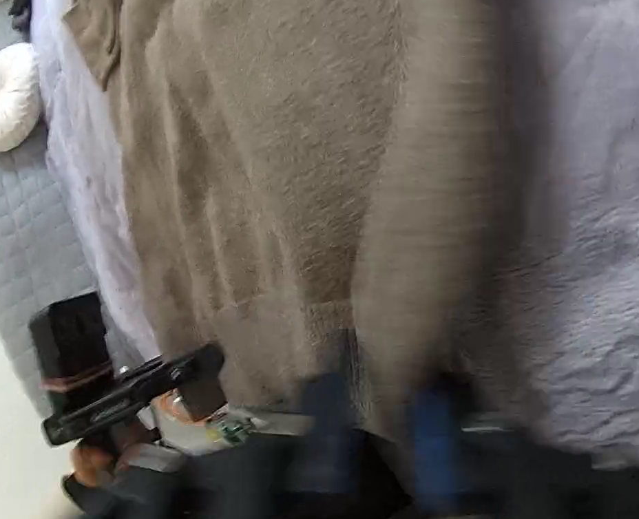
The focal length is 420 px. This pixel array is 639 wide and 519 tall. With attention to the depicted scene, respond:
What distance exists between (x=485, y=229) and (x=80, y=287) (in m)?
1.342

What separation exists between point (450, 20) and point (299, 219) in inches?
3.38

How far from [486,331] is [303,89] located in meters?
0.091

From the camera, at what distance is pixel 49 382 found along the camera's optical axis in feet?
0.900

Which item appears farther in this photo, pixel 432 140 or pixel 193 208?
pixel 193 208

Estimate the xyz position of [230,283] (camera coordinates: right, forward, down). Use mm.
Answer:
(-51, 239, 14)

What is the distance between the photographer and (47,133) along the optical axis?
1.168 metres

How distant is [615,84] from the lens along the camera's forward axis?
2.21 inches

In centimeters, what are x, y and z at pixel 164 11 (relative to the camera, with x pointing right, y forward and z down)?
(-9.5, 20.2, -13.9)

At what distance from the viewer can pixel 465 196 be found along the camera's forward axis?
0.084 m

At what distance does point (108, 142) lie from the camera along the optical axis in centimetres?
42.7

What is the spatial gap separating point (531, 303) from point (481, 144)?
4.1cm

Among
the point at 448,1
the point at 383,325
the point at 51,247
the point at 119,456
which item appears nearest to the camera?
the point at 448,1

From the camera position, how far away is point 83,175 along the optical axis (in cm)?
64.1

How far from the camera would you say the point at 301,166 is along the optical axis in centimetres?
13.7

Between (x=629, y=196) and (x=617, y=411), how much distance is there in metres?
0.056

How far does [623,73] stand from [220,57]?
0.150m

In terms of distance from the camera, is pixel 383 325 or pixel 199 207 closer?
pixel 383 325

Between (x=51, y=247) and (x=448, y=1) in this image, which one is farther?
(x=51, y=247)

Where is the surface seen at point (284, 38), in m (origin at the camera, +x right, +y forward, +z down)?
(-0.013, 0.125, -0.071)

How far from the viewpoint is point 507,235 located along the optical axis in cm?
9.2

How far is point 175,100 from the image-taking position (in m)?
0.218

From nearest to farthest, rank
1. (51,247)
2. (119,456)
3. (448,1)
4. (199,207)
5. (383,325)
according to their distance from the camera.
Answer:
(448,1), (383,325), (199,207), (119,456), (51,247)
